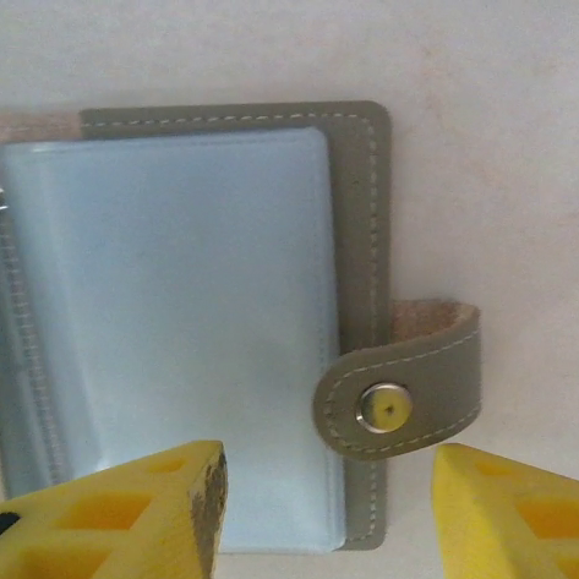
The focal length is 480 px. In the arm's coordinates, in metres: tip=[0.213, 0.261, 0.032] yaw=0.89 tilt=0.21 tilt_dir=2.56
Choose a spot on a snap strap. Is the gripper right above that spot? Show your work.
Snap strap: pixel (405, 389)
Where the gripper would land: (330, 465)
Gap right in the image ≈ 0.015 m
Gap up in the image ≈ 0.017 m
Image right, in the arm's axes = (cos(yaw), sin(yaw)) = (cos(0.89), sin(0.89)) = (0.629, 0.777)
Image up, in the arm's axes = (-sin(yaw), cos(yaw)) = (-0.777, 0.629)
Move = gap right · image right + gap up · image up = 0.015 · (0.629, 0.777) + 0.017 · (-0.777, 0.629) = (-0.004, 0.022) m
Goal = tip + move = (0.213, 0.261) + (-0.004, 0.022) = (0.209, 0.283) m
Distance to move = √((-0.004)² + 0.022²) = 0.022 m
Lined up (within 0.02 m)? 0.022 ≥ 0.02, so no
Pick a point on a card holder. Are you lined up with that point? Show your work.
Card holder: pixel (167, 306)
Where the gripper would land: (330, 465)
Gap right in the image ≈ -0.036 m
Gap up in the image ≈ 0.027 m
Image right, in the arm's axes = (cos(yaw), sin(yaw)) = (cos(0.89), sin(0.89)) = (0.629, 0.777)
Image up, in the arm's axes = (-sin(yaw), cos(yaw)) = (-0.777, 0.629)
Move = gap right · image right + gap up · image up = -0.036 · (0.629, 0.777) + 0.027 · (-0.777, 0.629) = (-0.044, -0.011) m
Goal = tip + move = (0.213, 0.261) + (-0.044, -0.011) = (0.169, 0.250) m
Distance to move = √((-0.044)² + (-0.011)²) = 0.045 m
Lined up (within 0.02 m)? 0.045 ≥ 0.02, so no
